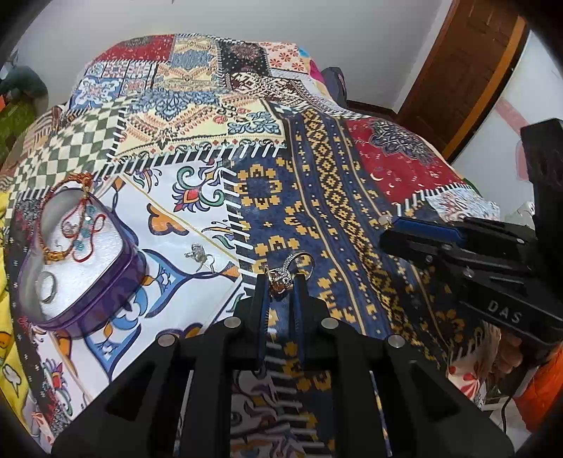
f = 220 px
Q: what is distance of pixel [194, 342] to the camera
A: 2.7 inches
Q: From this vantage point, how far off is pixel [289, 146]?
A: 7.9 inches
Q: Could you check if pixel [400, 294] is closer to the camera than 4.7 inches? Return a boolean.
A: False
Q: What's the distance from my viewpoint to pixel [369, 175]?
A: 8.8 inches
Q: Along the viewing direction, how far away is pixel [395, 326]?
A: 5.4 inches
Q: How far does pixel [395, 326] sit from pixel [400, 294]?
A: 1.2 inches
Q: How far off is pixel [253, 166] from whoever took this picture?
A: 7.2 inches
